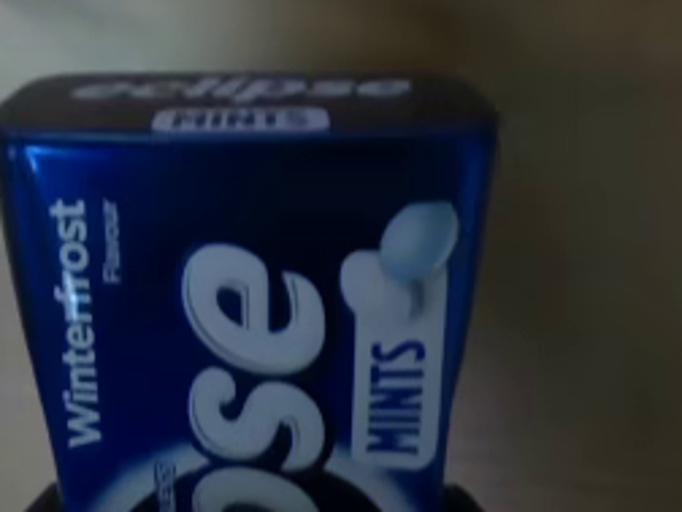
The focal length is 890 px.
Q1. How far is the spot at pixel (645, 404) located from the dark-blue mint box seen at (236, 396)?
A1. 14.2 centimetres

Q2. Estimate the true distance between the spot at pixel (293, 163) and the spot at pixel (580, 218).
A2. 12.8 centimetres

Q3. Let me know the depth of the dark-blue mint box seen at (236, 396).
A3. 6.8 centimetres

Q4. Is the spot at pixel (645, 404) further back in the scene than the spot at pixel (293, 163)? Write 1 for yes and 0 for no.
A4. 1

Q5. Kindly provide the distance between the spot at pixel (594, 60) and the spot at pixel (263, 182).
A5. 12.6 centimetres

